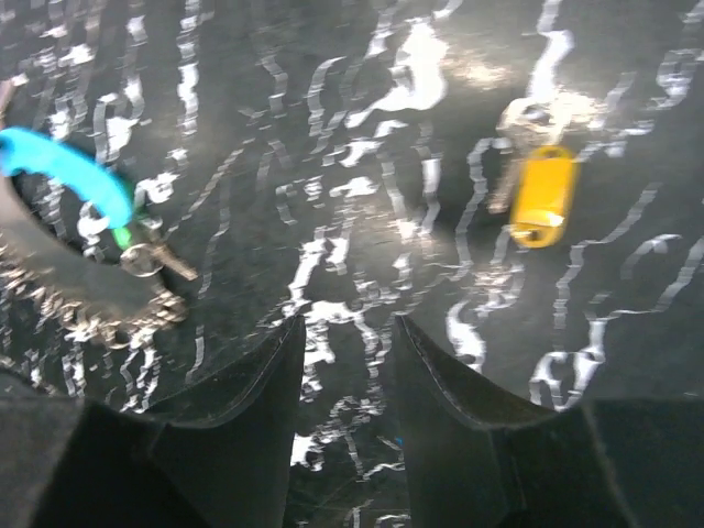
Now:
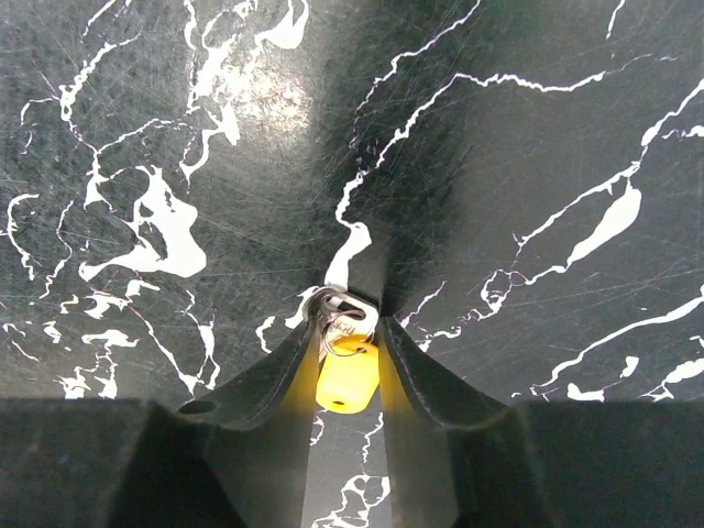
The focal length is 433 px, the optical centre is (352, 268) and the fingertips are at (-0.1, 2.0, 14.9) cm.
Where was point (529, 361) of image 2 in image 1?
out of view
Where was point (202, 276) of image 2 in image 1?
[436, 106]
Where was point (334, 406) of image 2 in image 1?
[531, 241]
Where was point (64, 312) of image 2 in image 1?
[324, 165]
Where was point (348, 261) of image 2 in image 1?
[550, 69]
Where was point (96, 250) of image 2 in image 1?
[363, 98]
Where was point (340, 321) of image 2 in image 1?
[533, 130]
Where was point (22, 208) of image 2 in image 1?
[327, 70]
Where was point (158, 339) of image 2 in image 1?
[394, 180]
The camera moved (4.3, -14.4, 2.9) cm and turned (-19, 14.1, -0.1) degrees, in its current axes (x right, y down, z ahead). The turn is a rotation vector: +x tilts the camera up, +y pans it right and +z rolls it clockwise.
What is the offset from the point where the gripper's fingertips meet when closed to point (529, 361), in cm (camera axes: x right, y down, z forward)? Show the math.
In image 1: out of view, so can't triangulate
Estimated depth ≈ 15.6 cm
Right of the camera = (x - centre x) * depth / focal length = (529 - 352) * 15.6 / 433 = 6.4 cm
Down from the camera = (y - centre y) * depth / focal length = (361 - 268) * 15.6 / 433 = 3.4 cm
From the fingertips = (right, down, depth) - fingertips = (6.4, 3.4, 15.6) - (-0.1, 2.0, 14.9) = (6.5, 1.4, 0.7) cm
If I closed now, would that point be between the fingertips? no
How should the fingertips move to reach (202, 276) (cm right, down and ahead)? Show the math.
In image 1: (436, 106)
Lens distortion: small
Corrected for the turn = (436, 106) rotated by (19, -14.1, 0.1) degrees = (334, -84)
Parallax in y = -84 - 276 = -360 px
Pixels from centre = -84 - 268 = -352 px
Depth = (focal length * move down - pixels from centre * move ahead) / parallax = (433 * (-14.4) - (-352) * 2.9) / (-360) = (-6235.2 - (-1020.8)) / (-360) = -5214.4 / (-360) = 14.5 cm
Right of the camera = (x - centre x) * depth / focal length = (202 - 352) * 14.5 / 433 = -5.0 cm
Down from the camera = (y - centre y) * depth / focal length = (276 - 268) * 14.5 / 433 = 0.3 cm
From the fingertips = (right, down, depth) - fingertips = (-5.0, 0.3, 14.5) - (-0.1, 2.0, 14.9) = (-4.9, -1.7, -0.4) cm
If I closed now, would that point be between the fingertips? maybe
